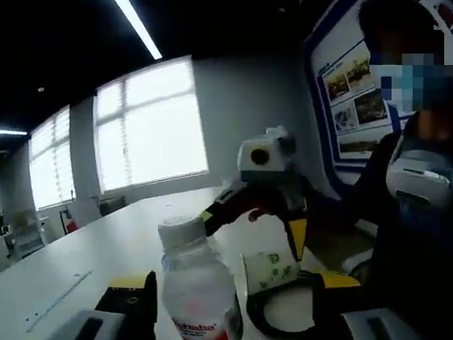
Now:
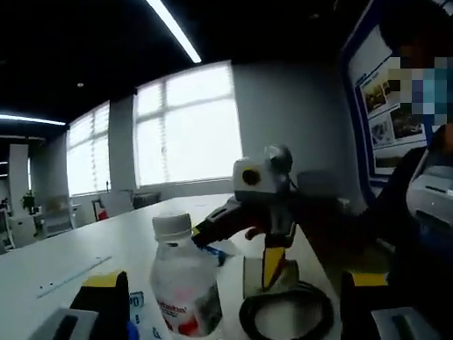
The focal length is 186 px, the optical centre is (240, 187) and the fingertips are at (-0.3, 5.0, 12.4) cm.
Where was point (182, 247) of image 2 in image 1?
[197, 255]
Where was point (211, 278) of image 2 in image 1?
[232, 283]
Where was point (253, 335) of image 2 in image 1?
[267, 330]
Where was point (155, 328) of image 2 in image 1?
out of view
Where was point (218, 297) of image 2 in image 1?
[238, 303]
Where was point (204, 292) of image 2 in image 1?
[231, 303]
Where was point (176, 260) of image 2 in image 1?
[192, 269]
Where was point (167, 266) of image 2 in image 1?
[182, 277]
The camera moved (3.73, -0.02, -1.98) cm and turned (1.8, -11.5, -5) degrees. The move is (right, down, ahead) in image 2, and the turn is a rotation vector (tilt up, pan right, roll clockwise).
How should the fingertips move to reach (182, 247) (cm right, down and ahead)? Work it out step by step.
Match in image 1: (197, 255)
Lens distortion: small
With the camera's turn undone = (197, 255) rotated by (-1.8, 11.5, 5) degrees = (229, 257)
Parallax in x = 229 − 182 = 47 px
Pixels from centre = 229 − 240 = -11 px
Depth = (focal length × move right − pixels from centre × move ahead) ÷ parallax = (186 × 3.73 − (-11) × (-1.98)) ÷ 47 = (693.78 − 21.78) ÷ 47 = 672 ÷ 47 = 14.3 cm
Right of the camera ≈ -4.8 cm
Down from the camera ≈ 5.0 cm
From the fingertips = (right, down, depth) − fingertips = (-4.8, 5.0, 14.3) − (-0.3, 5.0, 12.4) = (-4.5, 0.0, 1.9) cm
Between the fingers? no
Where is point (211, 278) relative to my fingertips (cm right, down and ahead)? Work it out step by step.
Match in image 1: (232, 283)
Lens distortion: noticeable, but triangulation still works here
With the camera's turn undone = (232, 283) rotated by (-1.8, 11.5, 5) degrees = (261, 292)
Parallax in x = 261 − 211 = 50 px
Pixels from centre = 261 − 240 = 21 px
Depth = (focal length × move right − pixels from centre × move ahead) ÷ parallax = (186 × 3.73 − 21 × (-1.98)) ÷ 50 = (693.78 − (-41.58)) ÷ 50 = 735.36 ÷ 50 = 14.7 cm
Right of the camera ≈ -2.5 cm
Down from the camera ≈ 7.9 cm
From the fingertips = (right, down, depth) − fingertips = (-2.5, 7.9, 14.7) − (-0.3, 5.0, 12.4) = (-2.2, 2.9, 2.3) cm
Between the fingers? no
